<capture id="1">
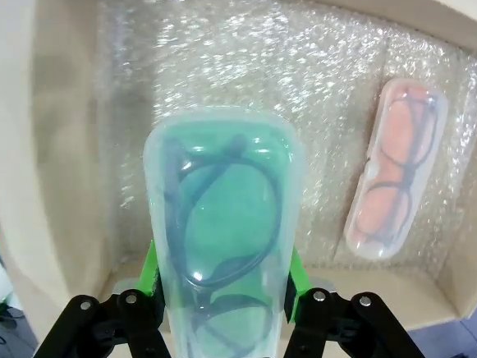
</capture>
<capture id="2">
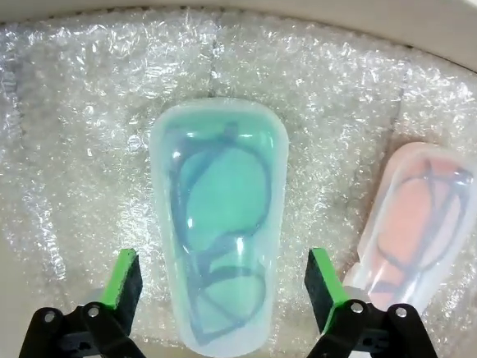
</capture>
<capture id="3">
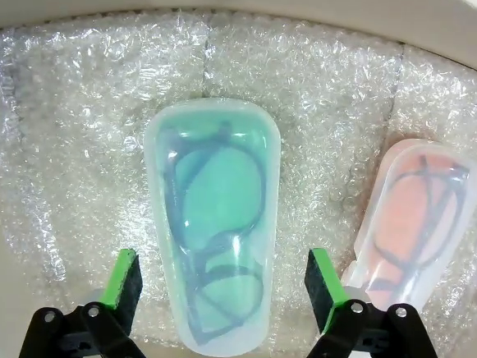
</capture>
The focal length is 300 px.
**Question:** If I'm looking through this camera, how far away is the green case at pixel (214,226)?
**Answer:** It's about 5.5 in away.

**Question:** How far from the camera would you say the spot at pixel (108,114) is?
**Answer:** I'd estimate 5.6 in.

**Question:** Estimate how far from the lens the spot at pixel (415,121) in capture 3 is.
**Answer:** Approximately 5.1 in.

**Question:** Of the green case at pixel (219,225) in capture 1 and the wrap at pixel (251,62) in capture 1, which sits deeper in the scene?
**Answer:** That's the wrap.

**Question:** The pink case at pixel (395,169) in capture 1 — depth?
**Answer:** Depth: 8.8 in.

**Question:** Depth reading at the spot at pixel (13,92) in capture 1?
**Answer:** Around 5.2 in.

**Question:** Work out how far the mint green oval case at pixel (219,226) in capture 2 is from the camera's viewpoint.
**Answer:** I'd estimate 5.6 in.

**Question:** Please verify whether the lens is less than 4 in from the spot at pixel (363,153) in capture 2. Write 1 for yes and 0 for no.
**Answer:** 0

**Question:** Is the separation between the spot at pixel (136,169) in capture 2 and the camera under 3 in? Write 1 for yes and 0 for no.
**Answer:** 0

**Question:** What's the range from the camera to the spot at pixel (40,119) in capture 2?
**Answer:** The camera is 5.5 in from the spot at pixel (40,119) in capture 2.

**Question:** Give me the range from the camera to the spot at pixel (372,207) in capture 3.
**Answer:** I'd say 5.6 in.

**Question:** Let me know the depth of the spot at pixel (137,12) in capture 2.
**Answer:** The camera is 4.3 in from the spot at pixel (137,12) in capture 2.

